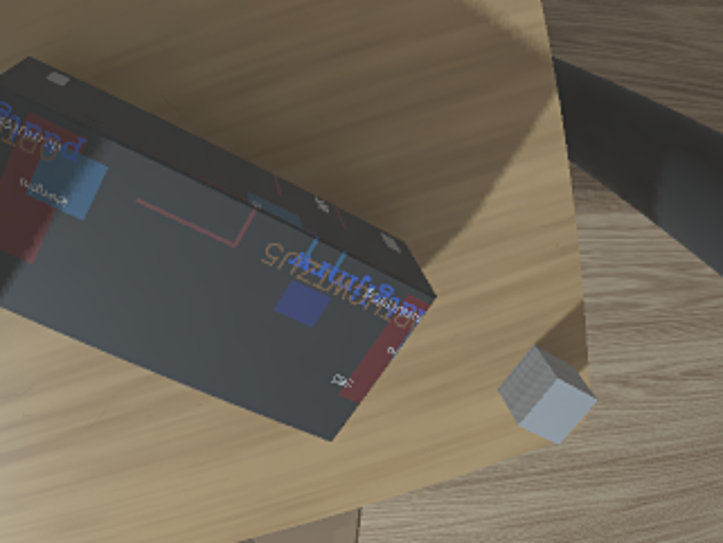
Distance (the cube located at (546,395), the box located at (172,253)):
5.8 inches
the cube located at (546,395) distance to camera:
10.0 inches
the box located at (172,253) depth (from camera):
7.3 inches
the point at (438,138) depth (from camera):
9.0 inches
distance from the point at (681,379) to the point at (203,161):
48.6 inches
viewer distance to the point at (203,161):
7.6 inches
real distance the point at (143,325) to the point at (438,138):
4.3 inches
